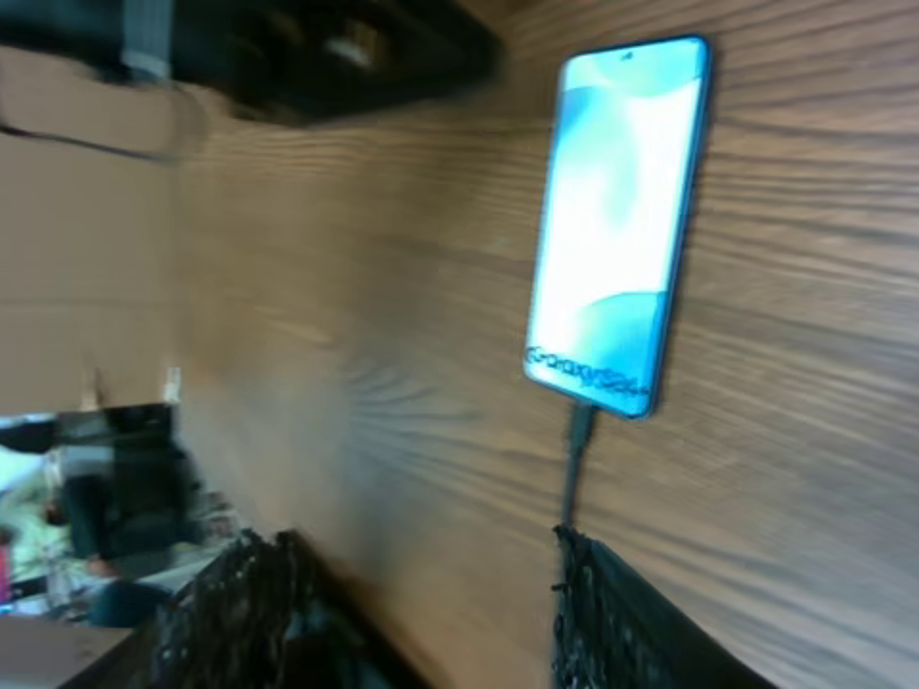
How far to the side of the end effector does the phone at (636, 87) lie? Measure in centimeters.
8.4cm right
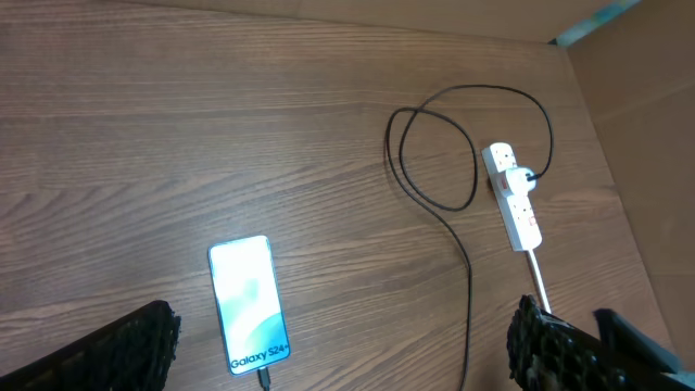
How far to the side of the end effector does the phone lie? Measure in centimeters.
13.1cm left
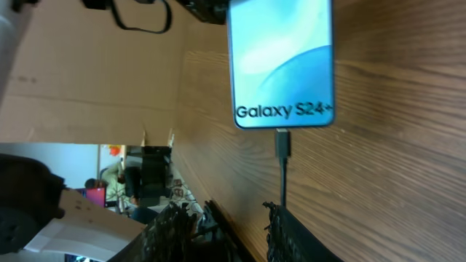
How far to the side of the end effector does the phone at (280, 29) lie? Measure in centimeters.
3.5cm right
